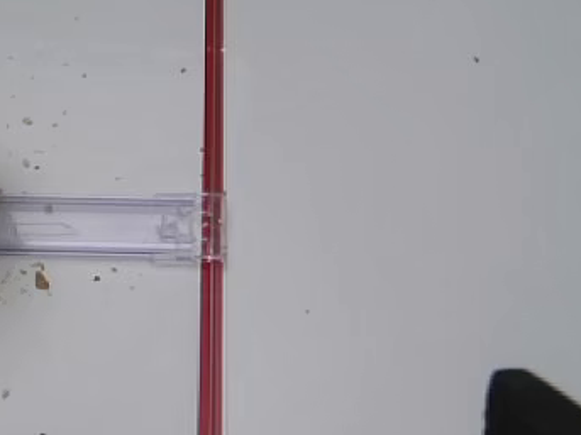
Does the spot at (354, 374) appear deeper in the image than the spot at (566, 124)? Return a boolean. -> False
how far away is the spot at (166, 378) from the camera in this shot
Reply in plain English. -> The spot at (166, 378) sits about 36.1 centimetres away.
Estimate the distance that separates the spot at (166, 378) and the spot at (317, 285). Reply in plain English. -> That's roughly 8.5 centimetres.
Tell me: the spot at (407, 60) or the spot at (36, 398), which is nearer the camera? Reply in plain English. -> The nearer one is the spot at (36, 398).
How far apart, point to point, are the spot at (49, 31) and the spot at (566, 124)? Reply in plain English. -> Looks like 30.0 centimetres.
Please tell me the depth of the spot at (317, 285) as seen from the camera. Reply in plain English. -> Somewhere near 39.7 centimetres.
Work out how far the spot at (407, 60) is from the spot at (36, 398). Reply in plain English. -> I get 28.6 centimetres.
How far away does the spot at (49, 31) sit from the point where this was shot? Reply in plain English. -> Approximately 48.1 centimetres.
